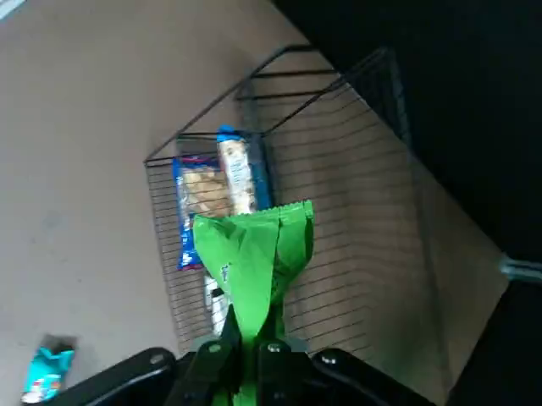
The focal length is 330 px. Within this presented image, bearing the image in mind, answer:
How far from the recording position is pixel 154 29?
1.938ft

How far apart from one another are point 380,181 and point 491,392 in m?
0.538

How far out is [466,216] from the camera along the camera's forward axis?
0.829 metres

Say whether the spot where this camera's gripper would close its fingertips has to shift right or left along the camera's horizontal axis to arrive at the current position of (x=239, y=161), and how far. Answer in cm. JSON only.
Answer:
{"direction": "left", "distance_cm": 3.5}

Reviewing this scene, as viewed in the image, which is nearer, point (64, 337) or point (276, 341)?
point (276, 341)

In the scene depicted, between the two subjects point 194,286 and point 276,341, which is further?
point 194,286

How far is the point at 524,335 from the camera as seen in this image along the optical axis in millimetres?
755

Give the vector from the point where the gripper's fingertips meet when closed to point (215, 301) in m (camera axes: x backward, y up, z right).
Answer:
(-0.399, -0.110, -0.087)

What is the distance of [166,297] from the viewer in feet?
1.925

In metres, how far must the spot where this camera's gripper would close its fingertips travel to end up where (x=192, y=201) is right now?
0.432

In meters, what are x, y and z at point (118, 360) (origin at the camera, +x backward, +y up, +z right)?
(-0.560, -0.270, -0.264)

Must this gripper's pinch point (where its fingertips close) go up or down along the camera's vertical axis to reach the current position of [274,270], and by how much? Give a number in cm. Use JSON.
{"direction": "up", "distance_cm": 2.6}

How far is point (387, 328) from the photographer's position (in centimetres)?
74.3

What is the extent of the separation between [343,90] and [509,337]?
703 millimetres

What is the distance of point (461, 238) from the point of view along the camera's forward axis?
82.3cm

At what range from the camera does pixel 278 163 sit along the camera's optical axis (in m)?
0.665

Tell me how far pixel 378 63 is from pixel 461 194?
38.8 centimetres

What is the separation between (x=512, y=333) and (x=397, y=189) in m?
0.445

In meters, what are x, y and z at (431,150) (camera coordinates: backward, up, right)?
(-0.730, 0.122, 0.357)

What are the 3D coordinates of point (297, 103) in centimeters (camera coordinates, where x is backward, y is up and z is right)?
(-68.2, 21.0, 5.3)

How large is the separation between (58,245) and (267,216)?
0.515m

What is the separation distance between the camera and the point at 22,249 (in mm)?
518

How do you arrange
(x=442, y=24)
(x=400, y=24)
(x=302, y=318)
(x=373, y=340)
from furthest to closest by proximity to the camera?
(x=373, y=340)
(x=302, y=318)
(x=400, y=24)
(x=442, y=24)

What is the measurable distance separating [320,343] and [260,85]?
1.797 ft

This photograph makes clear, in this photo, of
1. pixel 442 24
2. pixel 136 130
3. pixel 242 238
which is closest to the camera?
pixel 242 238

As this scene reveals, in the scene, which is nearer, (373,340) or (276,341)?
(276,341)

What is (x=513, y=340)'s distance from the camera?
0.767 metres
